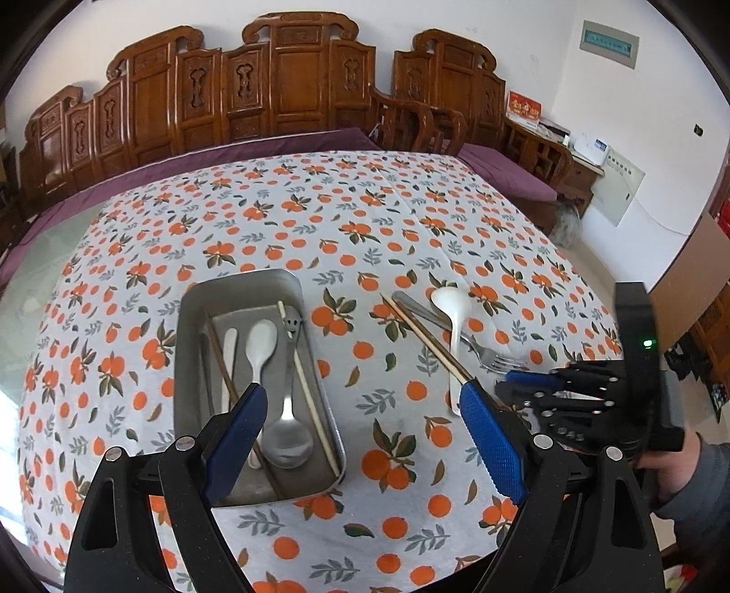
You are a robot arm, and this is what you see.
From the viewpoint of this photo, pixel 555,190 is 108.1 cm away.
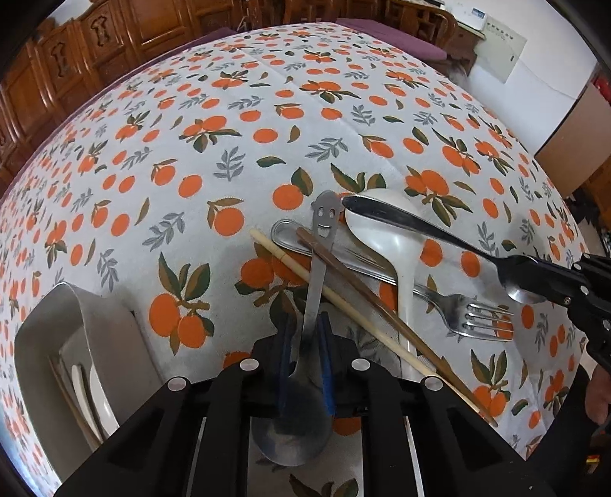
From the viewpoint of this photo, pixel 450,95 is 25.6 cm away.
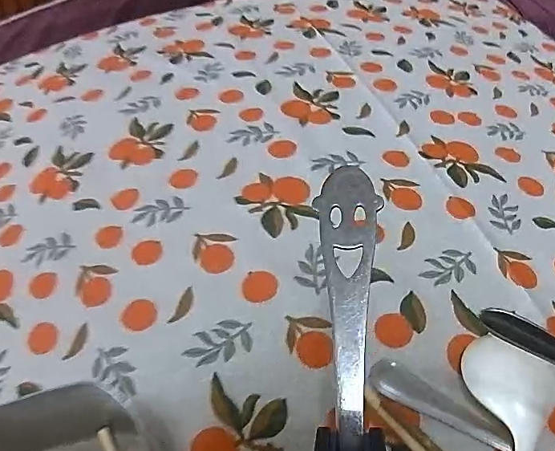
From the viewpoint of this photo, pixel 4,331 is 26.9 cm away.
